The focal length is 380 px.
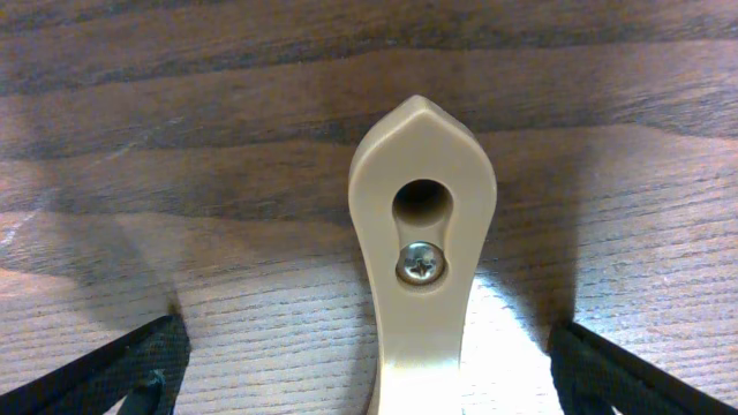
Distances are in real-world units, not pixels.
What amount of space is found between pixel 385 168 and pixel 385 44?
24mm

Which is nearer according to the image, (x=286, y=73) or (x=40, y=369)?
(x=286, y=73)

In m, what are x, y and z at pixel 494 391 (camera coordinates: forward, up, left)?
(0.103, -0.051, -0.034)

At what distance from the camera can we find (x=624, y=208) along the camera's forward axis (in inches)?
3.18

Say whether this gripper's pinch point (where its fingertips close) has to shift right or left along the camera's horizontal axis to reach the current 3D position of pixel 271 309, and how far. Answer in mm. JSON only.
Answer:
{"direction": "left", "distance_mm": 24}

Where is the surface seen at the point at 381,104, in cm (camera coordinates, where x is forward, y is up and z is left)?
(7.3, 2.0, -0.2)

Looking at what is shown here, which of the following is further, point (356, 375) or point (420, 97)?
point (356, 375)

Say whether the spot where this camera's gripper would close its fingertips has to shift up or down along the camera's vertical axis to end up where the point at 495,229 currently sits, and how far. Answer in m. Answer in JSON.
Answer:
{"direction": "up", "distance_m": 0.029}

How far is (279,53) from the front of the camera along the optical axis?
0.069 m

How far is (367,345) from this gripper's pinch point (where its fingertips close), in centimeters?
0.3

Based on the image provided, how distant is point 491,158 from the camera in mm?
77

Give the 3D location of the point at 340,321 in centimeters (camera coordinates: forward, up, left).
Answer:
(9.4, -2.8, 0.8)

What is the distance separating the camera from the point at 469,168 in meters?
0.061

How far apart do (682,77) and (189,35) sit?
92mm

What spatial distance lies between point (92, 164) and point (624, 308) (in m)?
0.127

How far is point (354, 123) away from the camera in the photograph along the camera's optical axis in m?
0.074

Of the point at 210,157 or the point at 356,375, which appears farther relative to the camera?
the point at 356,375

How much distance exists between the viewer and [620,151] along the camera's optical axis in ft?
0.249

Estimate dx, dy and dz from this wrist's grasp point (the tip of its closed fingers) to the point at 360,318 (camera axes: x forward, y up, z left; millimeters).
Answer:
(-2, 6, 2)

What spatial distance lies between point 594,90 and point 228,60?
0.228 feet

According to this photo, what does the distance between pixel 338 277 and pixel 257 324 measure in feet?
0.084

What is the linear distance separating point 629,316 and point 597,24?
0.069 meters

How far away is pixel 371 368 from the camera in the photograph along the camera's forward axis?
100 mm

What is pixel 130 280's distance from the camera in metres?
0.090

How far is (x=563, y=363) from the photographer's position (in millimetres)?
90
